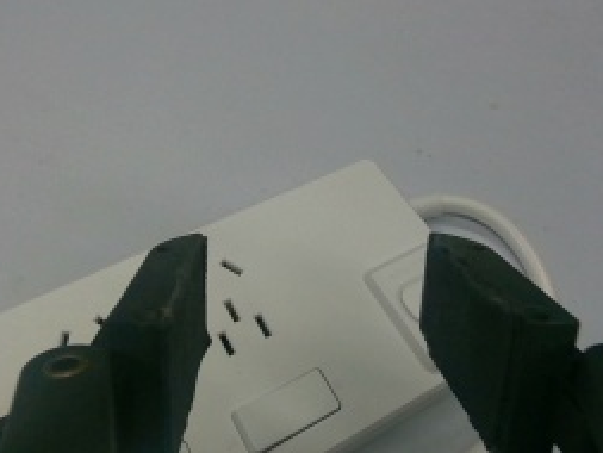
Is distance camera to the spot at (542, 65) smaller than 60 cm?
yes
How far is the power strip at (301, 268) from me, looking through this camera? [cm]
The camera is 17.7 cm from the power strip at (301, 268).
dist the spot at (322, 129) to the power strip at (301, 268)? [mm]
Estimated: 93 mm.
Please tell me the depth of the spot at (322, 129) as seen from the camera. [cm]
Maybe 24.8 cm.
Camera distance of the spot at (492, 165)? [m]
Depth: 0.244 m.
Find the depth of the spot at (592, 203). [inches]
About 9.3 in from the camera.
